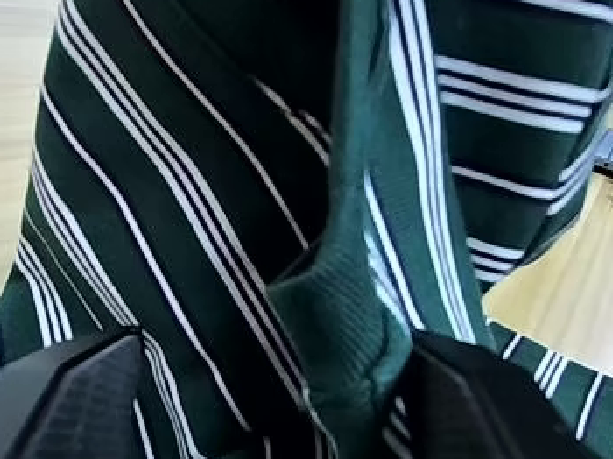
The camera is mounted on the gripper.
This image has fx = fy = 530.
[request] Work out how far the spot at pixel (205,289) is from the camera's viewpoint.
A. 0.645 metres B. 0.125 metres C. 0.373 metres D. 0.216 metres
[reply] B
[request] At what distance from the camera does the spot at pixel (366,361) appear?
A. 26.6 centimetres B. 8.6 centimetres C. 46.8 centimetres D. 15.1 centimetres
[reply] B
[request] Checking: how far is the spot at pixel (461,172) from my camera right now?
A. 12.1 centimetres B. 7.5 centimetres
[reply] A
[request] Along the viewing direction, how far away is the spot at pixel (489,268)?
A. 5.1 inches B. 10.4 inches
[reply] A
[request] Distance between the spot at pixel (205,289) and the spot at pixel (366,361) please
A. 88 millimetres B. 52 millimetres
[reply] B
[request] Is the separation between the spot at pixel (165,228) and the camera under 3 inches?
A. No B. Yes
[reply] A
